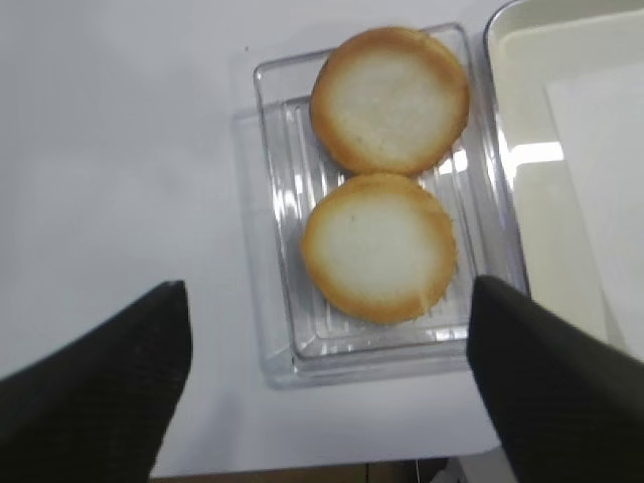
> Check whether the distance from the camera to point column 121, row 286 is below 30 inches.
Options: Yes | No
Yes
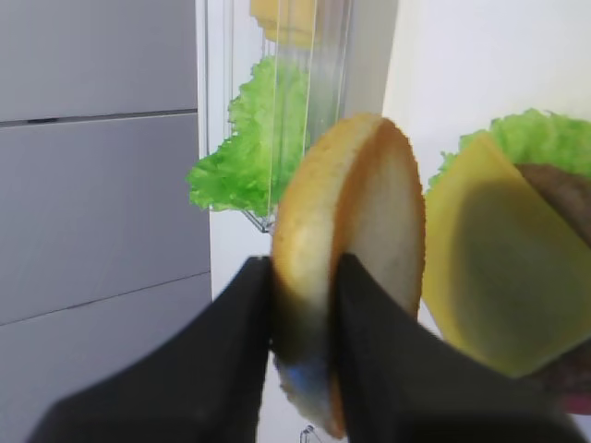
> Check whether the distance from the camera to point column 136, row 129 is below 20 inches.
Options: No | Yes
No
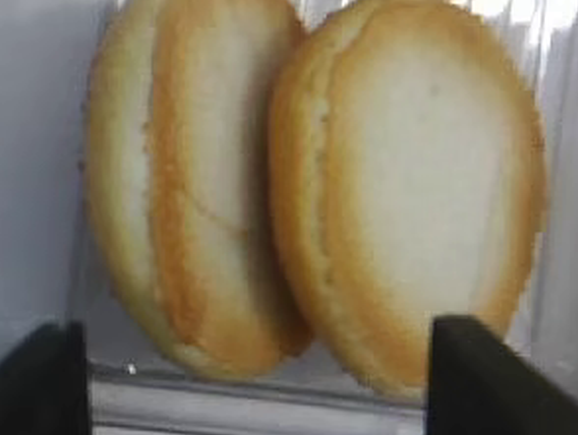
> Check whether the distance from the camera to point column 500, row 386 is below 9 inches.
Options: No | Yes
Yes
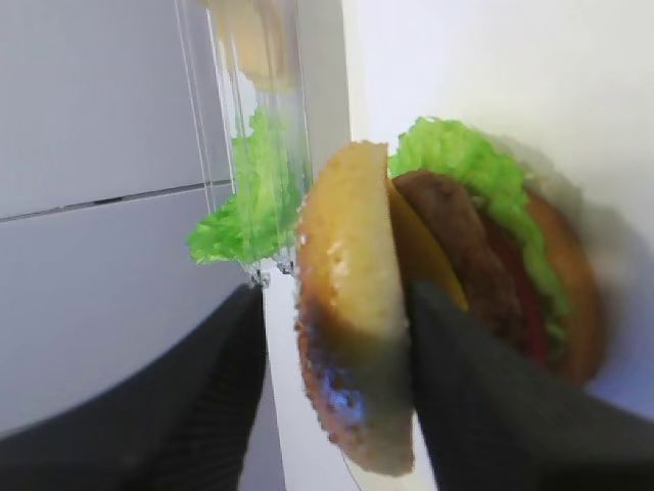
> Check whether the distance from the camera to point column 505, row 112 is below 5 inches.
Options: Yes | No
No
